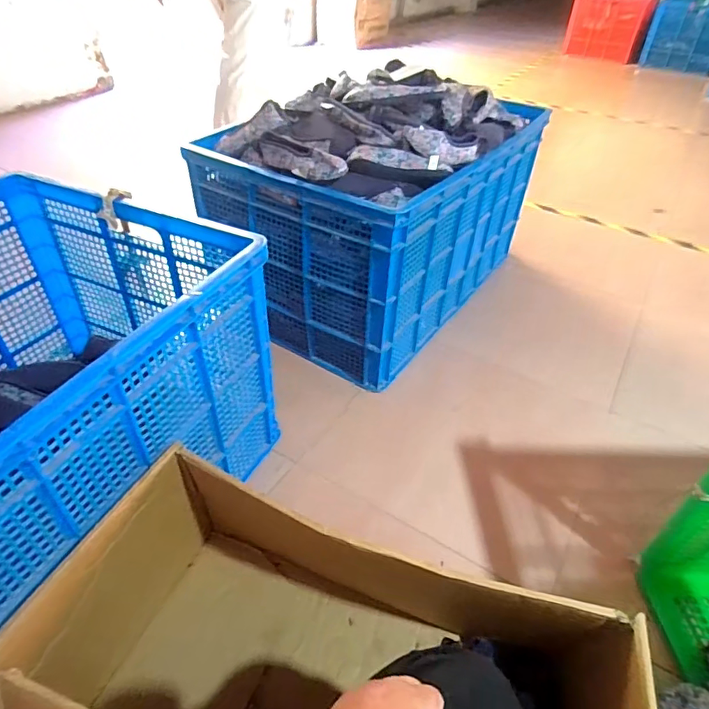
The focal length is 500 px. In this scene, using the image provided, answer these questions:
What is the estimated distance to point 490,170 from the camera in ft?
4.44

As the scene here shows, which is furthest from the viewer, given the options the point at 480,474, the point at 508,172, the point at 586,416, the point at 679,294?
the point at 679,294

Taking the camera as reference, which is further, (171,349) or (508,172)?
(508,172)

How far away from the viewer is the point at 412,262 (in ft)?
3.96

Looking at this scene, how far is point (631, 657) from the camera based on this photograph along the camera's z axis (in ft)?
2.07

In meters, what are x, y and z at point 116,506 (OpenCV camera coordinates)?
(-0.351, 0.225, 0.738)

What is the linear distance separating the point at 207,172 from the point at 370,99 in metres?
0.46

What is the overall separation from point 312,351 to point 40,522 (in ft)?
2.76

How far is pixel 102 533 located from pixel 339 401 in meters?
0.69

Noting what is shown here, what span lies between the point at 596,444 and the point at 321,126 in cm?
107.4

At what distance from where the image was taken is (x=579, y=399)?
53.10 inches

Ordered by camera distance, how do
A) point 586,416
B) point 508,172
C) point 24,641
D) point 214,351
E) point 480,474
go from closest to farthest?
1. point 24,641
2. point 214,351
3. point 480,474
4. point 586,416
5. point 508,172

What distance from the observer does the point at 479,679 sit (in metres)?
0.51

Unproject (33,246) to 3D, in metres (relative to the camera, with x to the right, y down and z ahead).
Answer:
(-0.753, -0.253, 1.173)

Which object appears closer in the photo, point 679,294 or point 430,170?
point 430,170

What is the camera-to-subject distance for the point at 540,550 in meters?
1.05

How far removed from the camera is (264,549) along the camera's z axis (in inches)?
39.19

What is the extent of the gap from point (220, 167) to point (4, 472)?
95.9cm

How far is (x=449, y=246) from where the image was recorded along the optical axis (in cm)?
137.0

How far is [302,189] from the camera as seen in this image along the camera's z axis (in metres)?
1.14

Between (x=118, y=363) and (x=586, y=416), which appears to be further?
(x=586, y=416)

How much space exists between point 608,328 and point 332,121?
1097 mm

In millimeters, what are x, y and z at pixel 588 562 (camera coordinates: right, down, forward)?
(480, 426, 1026)
